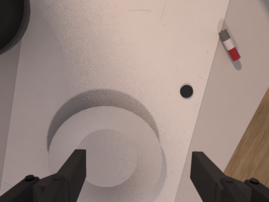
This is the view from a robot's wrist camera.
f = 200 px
Prompt: Give me the depth of the plate located at 110,154.
(a) 14.1 cm
(b) 20.2 cm
(c) 9.8 cm
(d) 29.0 cm
Response: (d) 29.0 cm

Prompt: The spot at 265,114 — depth?
(a) 191.4 cm
(b) 378.4 cm
(c) 96.8 cm
Response: (c) 96.8 cm

Prompt: Estimate depth: the coin located at 186,91.
(a) 13.8 cm
(b) 28.3 cm
(c) 19.8 cm
(d) 9.7 cm
Response: (b) 28.3 cm

Prompt: Depth to the battery located at 229,45, please.
(a) 42.0 cm
(b) 26.8 cm
Response: (b) 26.8 cm

